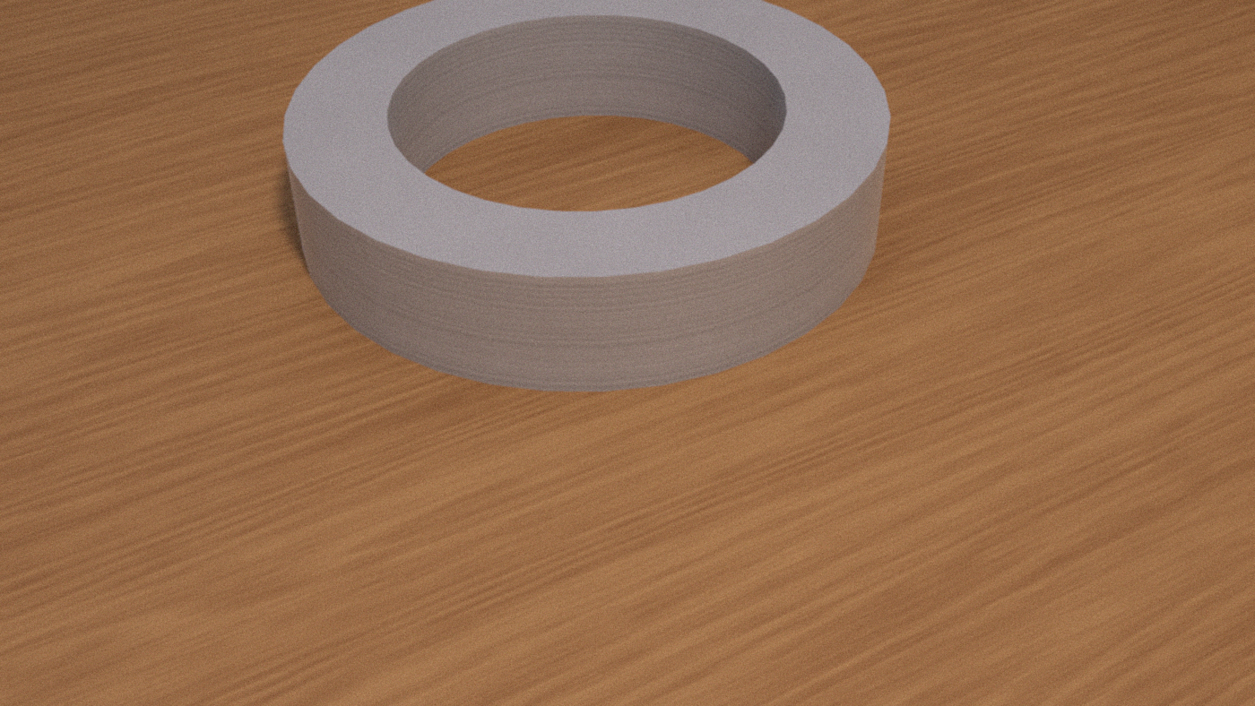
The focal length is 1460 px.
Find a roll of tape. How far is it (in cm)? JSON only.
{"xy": [587, 268], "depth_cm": 23.6}
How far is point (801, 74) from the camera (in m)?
0.287
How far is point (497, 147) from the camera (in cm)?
31.3
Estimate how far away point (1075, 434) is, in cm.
23.9
